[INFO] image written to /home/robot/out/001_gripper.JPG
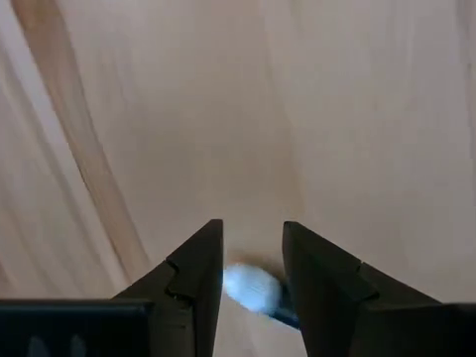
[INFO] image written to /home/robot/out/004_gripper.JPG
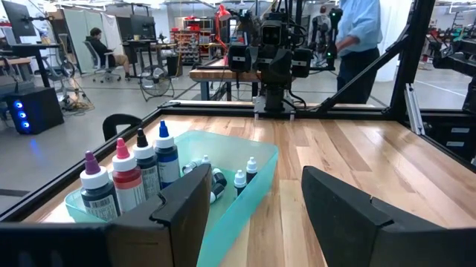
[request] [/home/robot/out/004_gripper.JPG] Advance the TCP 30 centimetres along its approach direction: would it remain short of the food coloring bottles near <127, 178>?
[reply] no
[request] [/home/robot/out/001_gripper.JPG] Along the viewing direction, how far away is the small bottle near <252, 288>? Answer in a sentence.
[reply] Measured from the camera, the small bottle near <252, 288> is 14.6 centimetres away.
